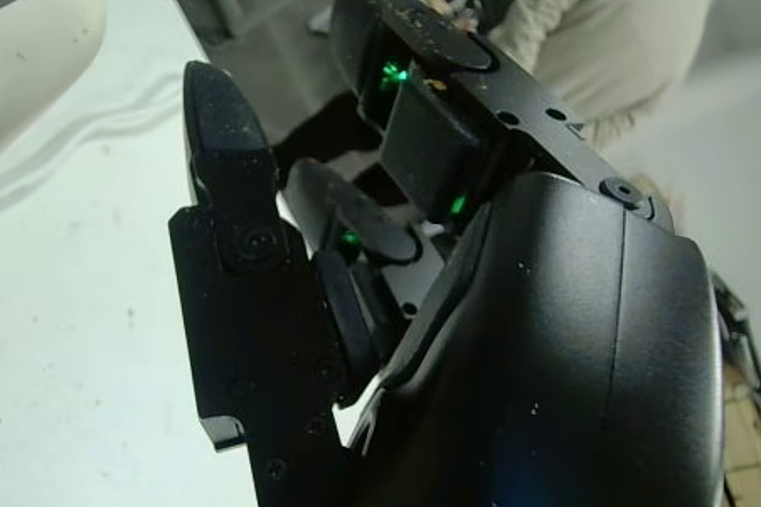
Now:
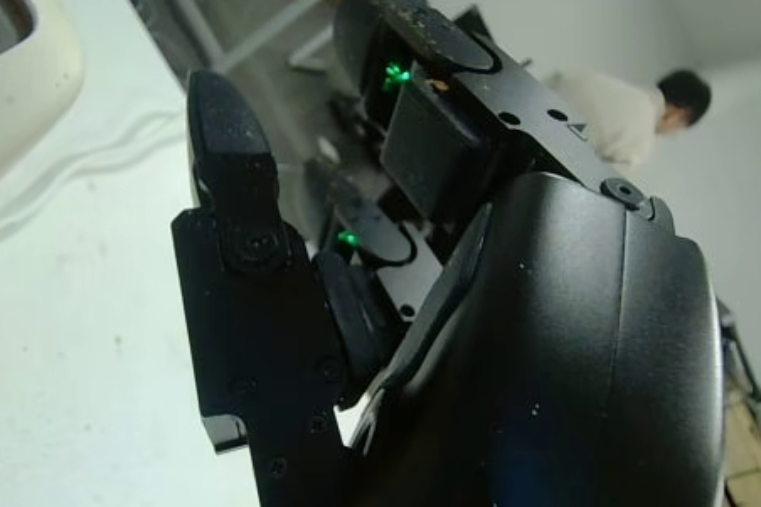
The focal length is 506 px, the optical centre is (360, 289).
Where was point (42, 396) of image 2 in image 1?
[51, 369]
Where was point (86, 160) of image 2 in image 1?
[102, 122]
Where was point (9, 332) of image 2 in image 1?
[18, 301]
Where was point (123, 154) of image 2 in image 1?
[140, 117]
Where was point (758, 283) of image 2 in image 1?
out of view
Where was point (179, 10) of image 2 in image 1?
out of view
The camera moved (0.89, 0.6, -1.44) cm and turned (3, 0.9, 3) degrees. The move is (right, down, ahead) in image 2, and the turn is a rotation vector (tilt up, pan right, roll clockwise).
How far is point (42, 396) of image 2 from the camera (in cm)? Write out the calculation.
Match in image 1: (51, 369)
Lens distortion: small
Corrected for the turn = (51, 369) rotated by (-3, -0.9, -3) degrees = (42, 414)
Shift in y = 414 - 396 = 18 px
Pixels from centre = 414 - 289 = 125 px
Depth = (focal length * move down - pixels from centre * move ahead) / shift = (506 * 0.6 - 125 * (-1.44)) / 18 = (303.6 - (-180)) / 18 = 483.6 / 18 = 26.9 cm
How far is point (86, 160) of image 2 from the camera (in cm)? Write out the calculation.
Match in image 1: (102, 122)
Lens distortion: small
Corrected for the turn = (102, 122) rotated by (-3, -0.9, -3) degrees = (88, 163)
Shift in y = 163 - 160 = 3 px, too small to triangulate
Depth ≈ 36.3 cm
